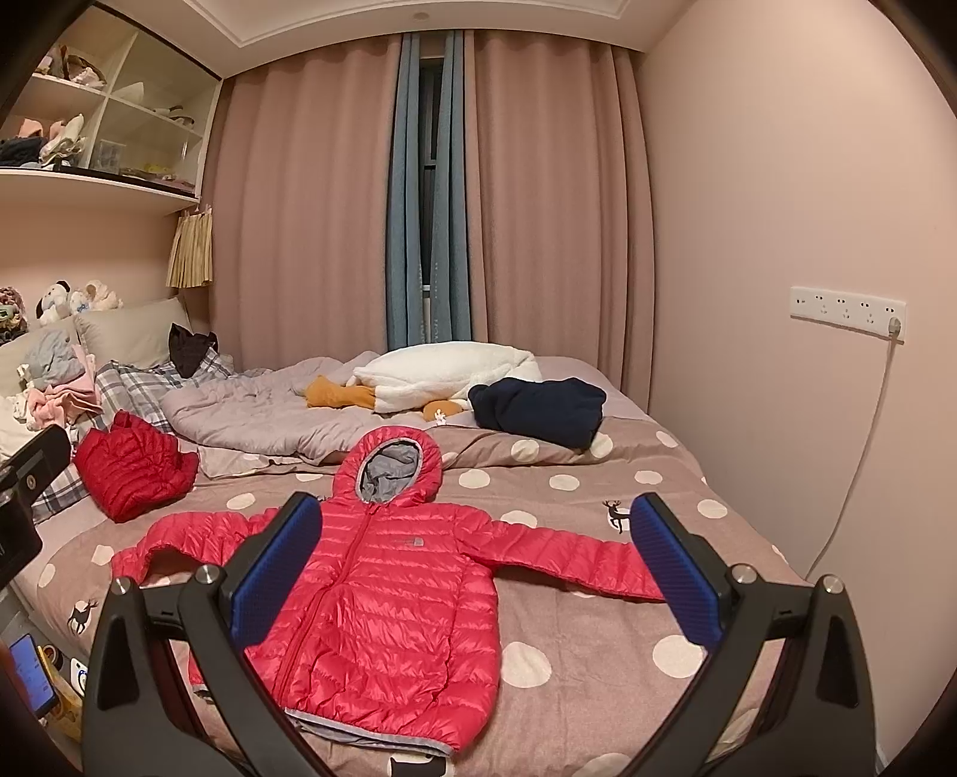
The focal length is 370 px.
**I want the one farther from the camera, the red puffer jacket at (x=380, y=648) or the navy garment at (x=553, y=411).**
The navy garment.

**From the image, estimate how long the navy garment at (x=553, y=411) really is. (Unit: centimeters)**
Around 33 cm.

